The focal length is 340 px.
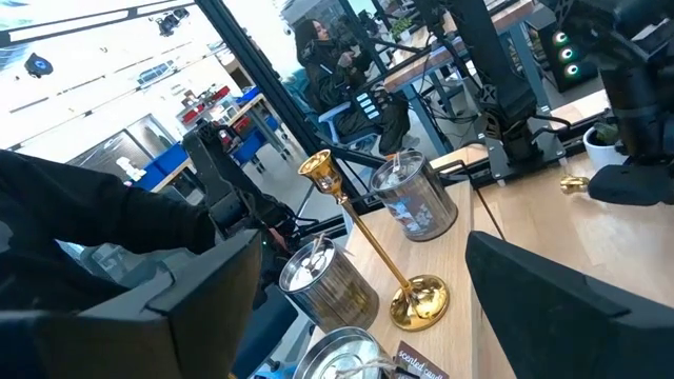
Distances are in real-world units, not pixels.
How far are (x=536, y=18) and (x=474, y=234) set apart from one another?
283.6cm

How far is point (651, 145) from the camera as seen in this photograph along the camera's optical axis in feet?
1.23

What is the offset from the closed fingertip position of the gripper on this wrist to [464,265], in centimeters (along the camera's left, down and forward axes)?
(-12.8, 6.6, 25.5)

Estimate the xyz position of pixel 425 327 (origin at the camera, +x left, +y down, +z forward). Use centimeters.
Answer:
(-8.8, 13.7, 33.0)

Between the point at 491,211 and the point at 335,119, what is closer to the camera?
the point at 491,211

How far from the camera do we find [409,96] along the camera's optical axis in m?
1.95

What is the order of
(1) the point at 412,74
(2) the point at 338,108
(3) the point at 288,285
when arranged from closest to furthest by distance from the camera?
(3) the point at 288,285 → (1) the point at 412,74 → (2) the point at 338,108

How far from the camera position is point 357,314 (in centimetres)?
36.6

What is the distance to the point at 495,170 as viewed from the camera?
669 millimetres

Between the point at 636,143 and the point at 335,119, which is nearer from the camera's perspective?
the point at 636,143

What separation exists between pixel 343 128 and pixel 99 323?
7.702 feet

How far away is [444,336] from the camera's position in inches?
12.28

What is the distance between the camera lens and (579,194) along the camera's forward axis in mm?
534

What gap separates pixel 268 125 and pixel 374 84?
3581 mm

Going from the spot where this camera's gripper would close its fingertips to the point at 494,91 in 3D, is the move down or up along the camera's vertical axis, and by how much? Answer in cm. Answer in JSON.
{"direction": "up", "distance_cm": 17.7}

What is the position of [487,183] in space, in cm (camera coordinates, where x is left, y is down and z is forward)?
(-30.3, -0.6, 68.3)

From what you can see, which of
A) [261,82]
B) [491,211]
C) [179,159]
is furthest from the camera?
[179,159]

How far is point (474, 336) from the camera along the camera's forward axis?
0.30 m

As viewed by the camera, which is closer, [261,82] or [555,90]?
[261,82]

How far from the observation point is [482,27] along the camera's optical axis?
0.52 metres

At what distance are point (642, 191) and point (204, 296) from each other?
1.545 ft

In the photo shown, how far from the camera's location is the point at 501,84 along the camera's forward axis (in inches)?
21.92

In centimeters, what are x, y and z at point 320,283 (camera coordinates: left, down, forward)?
(1.5, 9.8, 34.5)

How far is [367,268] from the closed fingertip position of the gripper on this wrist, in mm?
358

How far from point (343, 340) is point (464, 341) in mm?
115

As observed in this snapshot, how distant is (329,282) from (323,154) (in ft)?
0.46

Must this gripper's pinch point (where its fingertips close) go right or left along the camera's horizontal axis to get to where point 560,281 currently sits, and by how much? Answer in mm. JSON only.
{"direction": "right", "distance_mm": 37}
